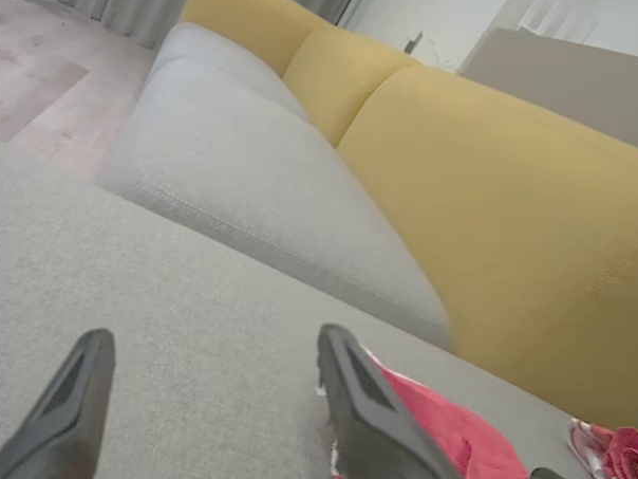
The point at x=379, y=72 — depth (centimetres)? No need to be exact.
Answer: 176
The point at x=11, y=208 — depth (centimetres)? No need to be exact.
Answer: 33
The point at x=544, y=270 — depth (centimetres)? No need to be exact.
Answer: 81
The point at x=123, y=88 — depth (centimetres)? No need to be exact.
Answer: 227
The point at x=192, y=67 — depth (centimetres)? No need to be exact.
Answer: 137
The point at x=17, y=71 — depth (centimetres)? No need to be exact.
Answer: 168
